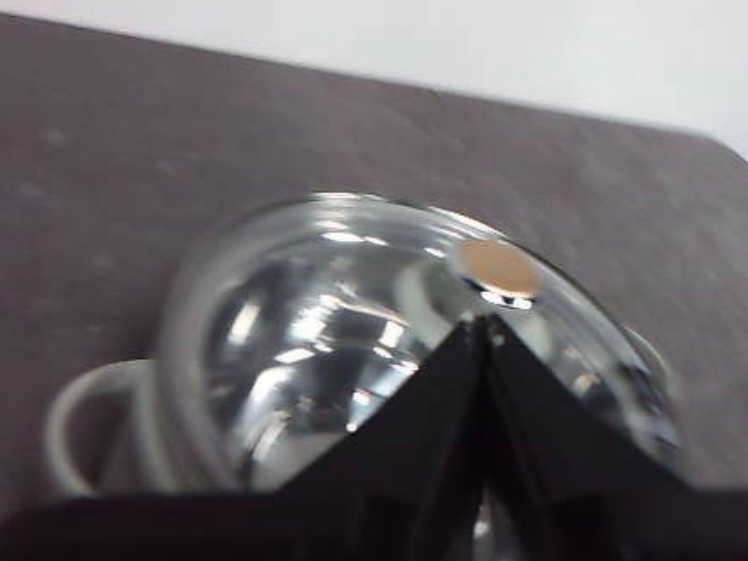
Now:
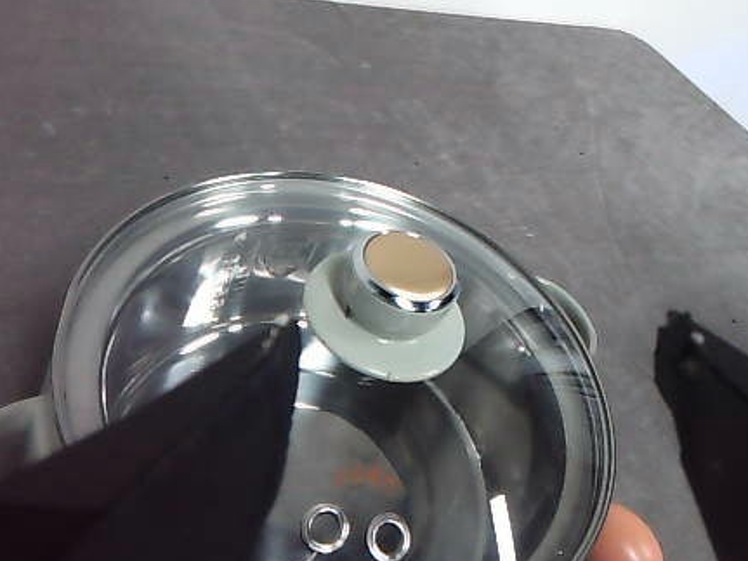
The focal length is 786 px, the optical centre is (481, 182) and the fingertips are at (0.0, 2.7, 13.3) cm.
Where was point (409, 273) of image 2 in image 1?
[500, 274]
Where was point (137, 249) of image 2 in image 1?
[248, 244]
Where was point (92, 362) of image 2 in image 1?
[199, 333]
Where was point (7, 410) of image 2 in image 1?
[115, 368]
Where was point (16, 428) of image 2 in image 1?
[122, 387]
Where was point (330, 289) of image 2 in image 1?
[422, 290]
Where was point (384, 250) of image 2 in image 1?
[477, 253]
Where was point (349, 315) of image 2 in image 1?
[438, 312]
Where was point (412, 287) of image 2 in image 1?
[501, 285]
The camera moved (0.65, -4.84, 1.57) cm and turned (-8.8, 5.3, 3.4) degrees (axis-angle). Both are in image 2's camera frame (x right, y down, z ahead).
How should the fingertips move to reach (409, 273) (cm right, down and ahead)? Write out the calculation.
In image 1: (500, 274)
Lens distortion: small
Corrected for the turn = (500, 274) rotated by (8.8, -5.3, -3.4) degrees = (429, 154)
Disparity in y = 154 - 273 = -119 px
Pixels from centre = 154 - 182 = -28 px
Depth = (focal length · move down - pixels from centre · move ahead) / disparity = (786 · (-4.84) - (-28) · 1.57) / (-119) = (-3804.24 - (-43.96)) / (-119) = -3760.28 / (-119) = 31.6 cm
Right of the camera = (x - centre x) · depth / focal length = (409 - 481) · 31.6 / 786 = -2.9 cm
Down from the camera = (y - centre y) · depth / focal length = (273 - 182) · 31.6 / 786 = 3.7 cm
Offset = (right, down, depth) - fingertips = (-2.9, 3.7, 31.6) - (0.0, 2.7, 13.3) = (-2.9, 1.0, 18.3) cm
Between the fingers? no
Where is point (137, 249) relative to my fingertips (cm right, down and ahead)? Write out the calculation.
In image 1: (248, 244)
Lens distortion: small
Corrected for the turn = (248, 244) rotated by (8.8, -5.3, -3.4) degrees = (167, 139)
Disparity in y = 139 - 249 = -110 px
Pixels from centre = 139 - 182 = -43 px
Depth = (focal length · move down - pixels from centre · move ahead) / disparity = (786 · (-4.84) - (-43) · 1.57) / (-110) = (-3804.24 - (-67.51)) / (-110) = -3736.73 / (-110) = 34.0 cm
Right of the camera = (x - centre x) · depth / focal length = (137 - 481) · 34.0 / 786 = -14.9 cm
Down from the camera = (y - centre y) · depth / focal length = (249 - 182) · 34.0 / 786 = 2.9 cm
Offset = (right, down, depth) - fingertips = (-14.9, 2.9, 34.0) - (0.0, 2.7, 13.3) = (-14.9, 0.2, 20.7) cm
Between the fingers? no
